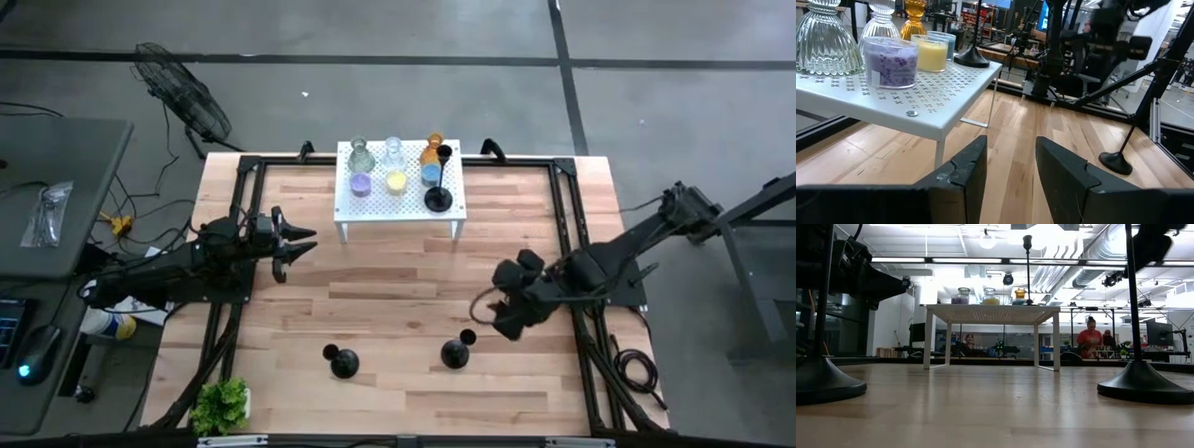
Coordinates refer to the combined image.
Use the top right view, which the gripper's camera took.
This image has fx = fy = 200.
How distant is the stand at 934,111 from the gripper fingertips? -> About 10.5 centimeters straight-line.
